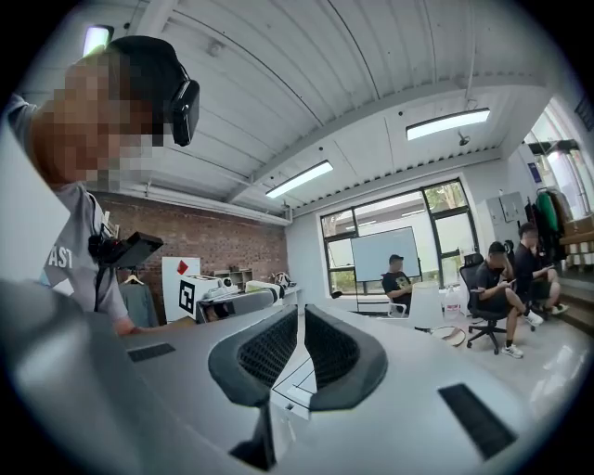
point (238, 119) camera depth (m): 1.22
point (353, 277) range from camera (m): 3.30
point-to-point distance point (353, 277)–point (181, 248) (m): 3.72
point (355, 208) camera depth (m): 3.37
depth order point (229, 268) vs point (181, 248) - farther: point (229, 268)
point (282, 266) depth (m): 3.92
